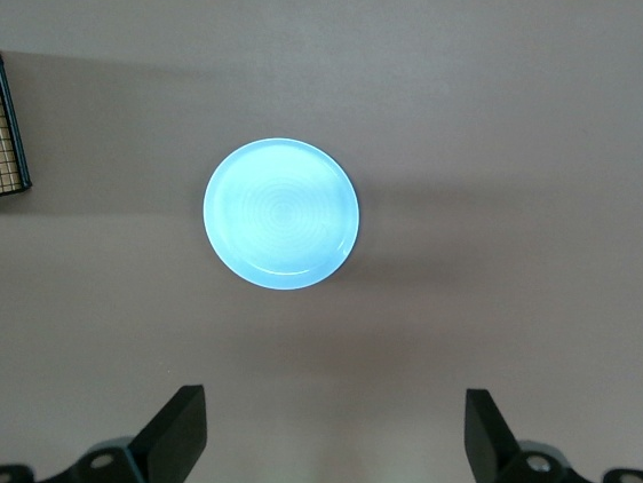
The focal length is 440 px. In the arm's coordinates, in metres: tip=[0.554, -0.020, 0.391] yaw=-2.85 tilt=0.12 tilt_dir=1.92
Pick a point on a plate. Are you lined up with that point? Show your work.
Plate: pixel (280, 203)
Spot straight below the gripper: (354, 212)
Error right in the image ≈ -0.089 m
Error up in the image ≈ 0.012 m
Image right, in the arm's axes = (cos(yaw), sin(yaw)) = (cos(-2.85), sin(-2.85)) = (-0.958, -0.287)
Image up, in the arm's axes = (-sin(yaw), cos(yaw)) = (0.287, -0.958)
Move = error right × image right + error up × image up = -0.089 × (-0.958, -0.287) + 0.012 × (0.287, -0.958) = (0.089, 0.014) m
New position = tip + move = (0.554, -0.020) + (0.089, 0.014) = (0.643, -0.006) m
Distance to move = √(0.089² + 0.014²) = 0.090 m
Lined up (within 0.02 m)? 0.090 ≥ 0.02, so no
